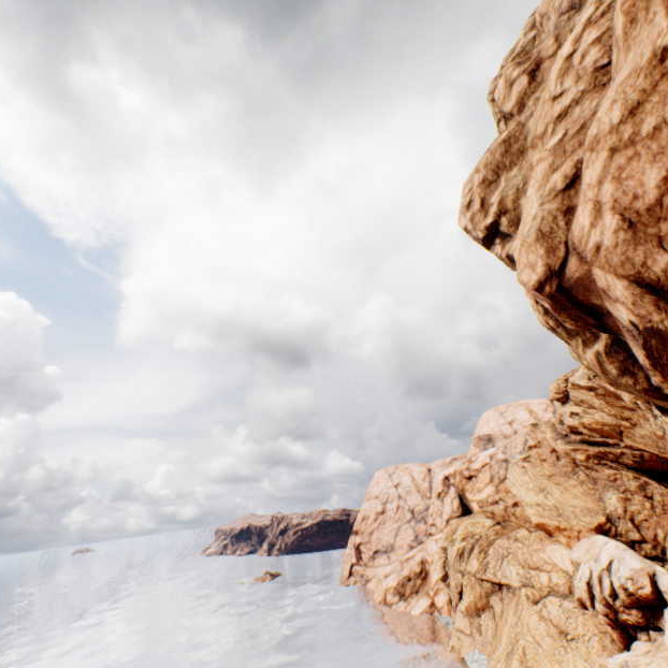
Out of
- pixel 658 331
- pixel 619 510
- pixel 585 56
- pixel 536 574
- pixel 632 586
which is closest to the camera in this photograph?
pixel 658 331

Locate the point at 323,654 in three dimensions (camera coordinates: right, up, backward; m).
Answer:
(-1.62, -48.10, -51.45)

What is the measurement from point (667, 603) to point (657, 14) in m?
49.1

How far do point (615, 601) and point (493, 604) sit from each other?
722 inches

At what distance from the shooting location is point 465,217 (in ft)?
34.4

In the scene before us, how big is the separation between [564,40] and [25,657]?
354 feet

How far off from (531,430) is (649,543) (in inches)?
685

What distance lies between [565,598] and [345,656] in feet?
103

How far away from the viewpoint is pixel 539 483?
2021 inches

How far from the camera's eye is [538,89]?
8.10 m

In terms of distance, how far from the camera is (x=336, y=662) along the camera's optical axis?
48.8m

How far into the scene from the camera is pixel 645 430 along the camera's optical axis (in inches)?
1320

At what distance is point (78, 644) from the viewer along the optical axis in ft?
221

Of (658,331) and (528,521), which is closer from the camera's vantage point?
(658,331)

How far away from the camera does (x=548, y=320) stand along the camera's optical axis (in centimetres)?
1082

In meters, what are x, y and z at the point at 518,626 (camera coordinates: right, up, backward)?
(22.42, -35.72, -42.13)

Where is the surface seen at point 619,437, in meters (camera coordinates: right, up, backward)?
(30.58, -11.12, -37.25)

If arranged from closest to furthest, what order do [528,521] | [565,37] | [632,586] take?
[565,37]
[632,586]
[528,521]

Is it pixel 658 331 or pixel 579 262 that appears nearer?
pixel 658 331

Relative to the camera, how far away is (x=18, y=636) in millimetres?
76962

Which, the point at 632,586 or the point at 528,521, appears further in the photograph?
the point at 528,521

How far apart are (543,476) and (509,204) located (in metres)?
55.6

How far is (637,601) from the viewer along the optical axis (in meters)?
34.1
